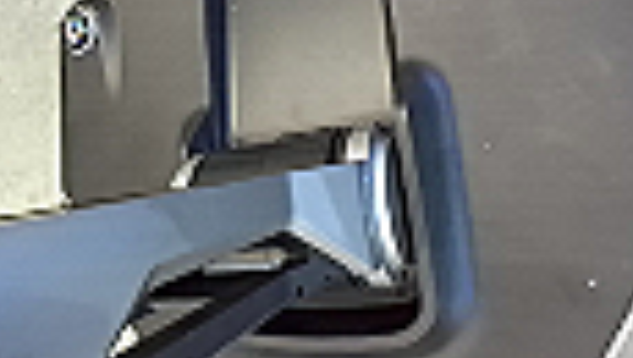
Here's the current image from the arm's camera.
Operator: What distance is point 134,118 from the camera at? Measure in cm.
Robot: 54.5
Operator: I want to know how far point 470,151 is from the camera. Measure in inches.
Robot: 15.2
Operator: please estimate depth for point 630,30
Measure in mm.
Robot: 360
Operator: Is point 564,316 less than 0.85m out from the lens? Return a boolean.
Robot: true
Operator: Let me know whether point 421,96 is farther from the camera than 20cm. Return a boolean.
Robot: true
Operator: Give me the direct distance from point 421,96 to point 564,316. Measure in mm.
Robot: 185
